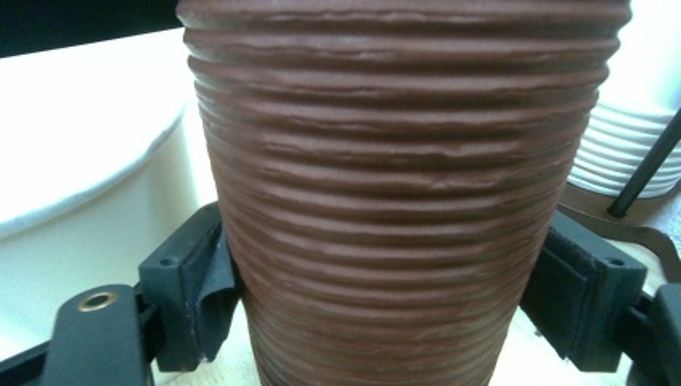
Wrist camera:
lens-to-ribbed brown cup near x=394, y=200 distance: 4.5 cm
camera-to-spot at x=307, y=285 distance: 5.5 cm
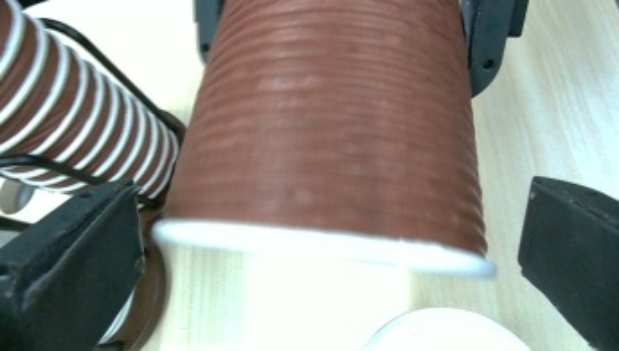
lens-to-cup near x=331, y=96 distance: 7.2 cm
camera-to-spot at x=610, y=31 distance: 26.2 cm
